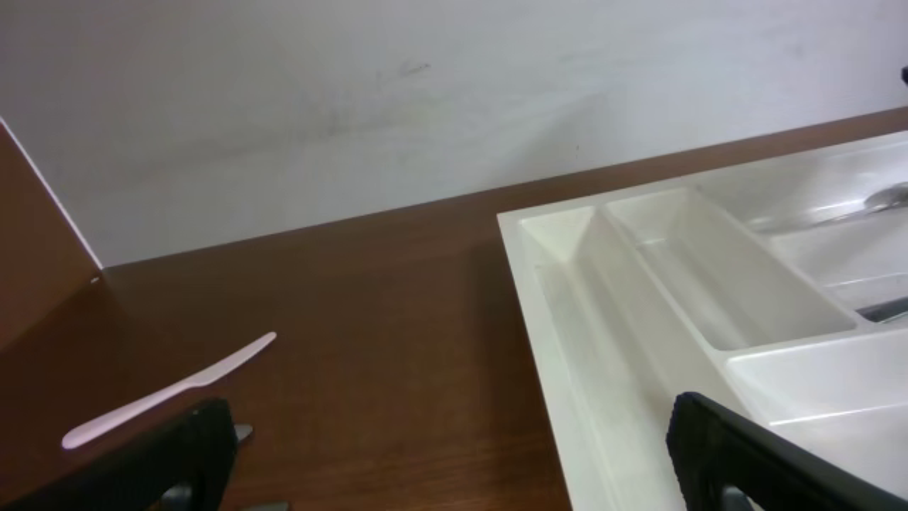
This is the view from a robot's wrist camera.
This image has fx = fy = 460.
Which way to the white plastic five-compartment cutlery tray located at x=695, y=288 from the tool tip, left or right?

right

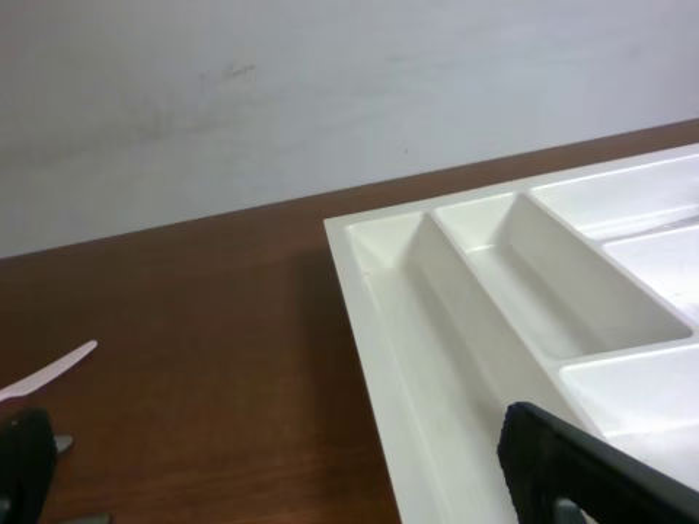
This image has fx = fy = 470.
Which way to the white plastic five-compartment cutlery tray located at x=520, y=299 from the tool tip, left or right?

right

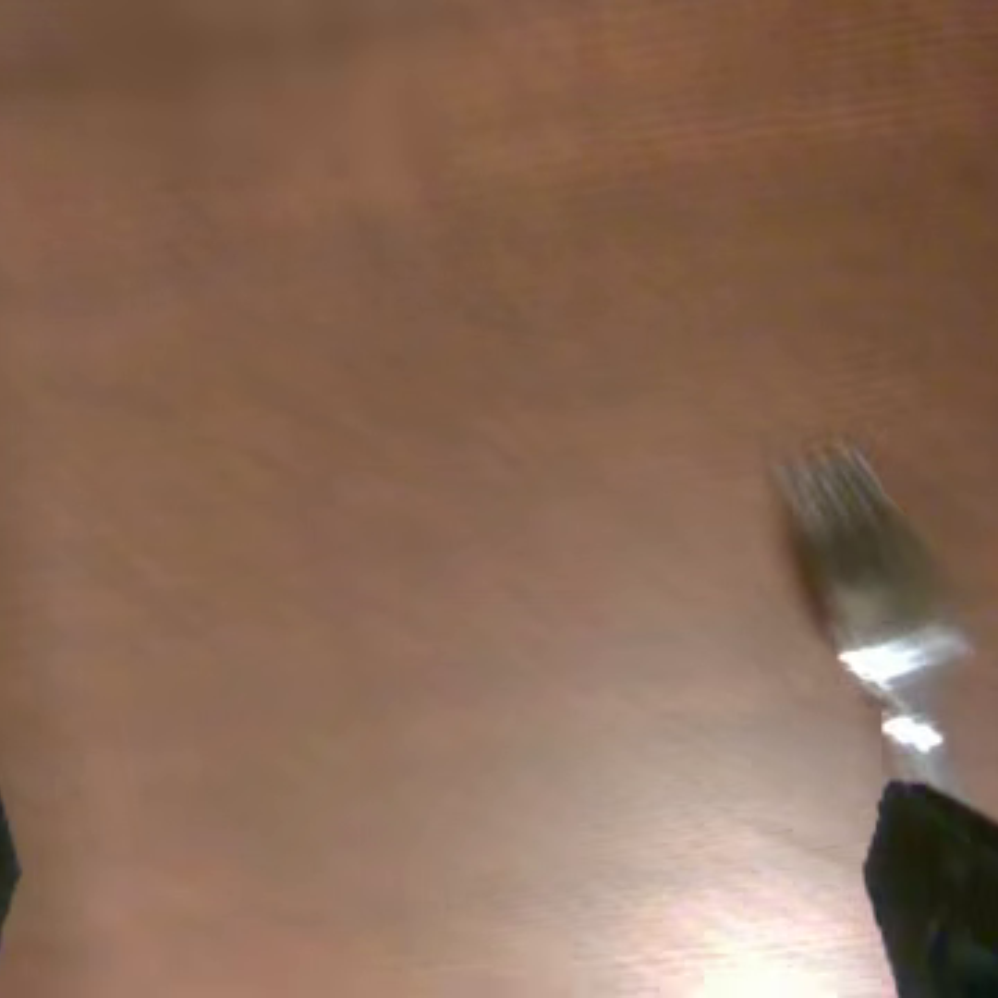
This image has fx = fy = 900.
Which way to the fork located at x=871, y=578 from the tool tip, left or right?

right

